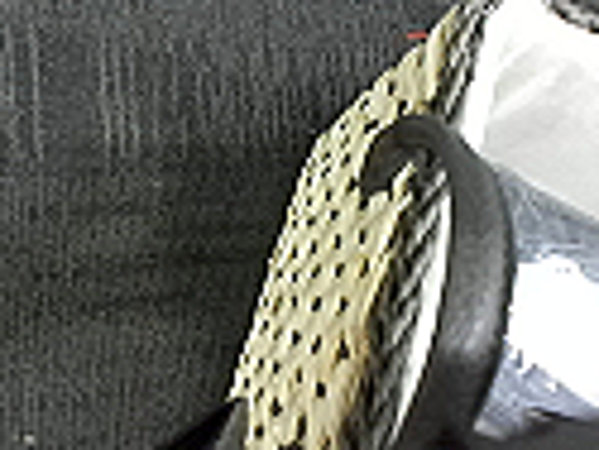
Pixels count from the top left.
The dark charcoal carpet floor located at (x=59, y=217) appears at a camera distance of 26 centimeters.
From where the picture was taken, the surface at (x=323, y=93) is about 33 centimeters away.
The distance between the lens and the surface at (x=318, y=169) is 27 centimeters.
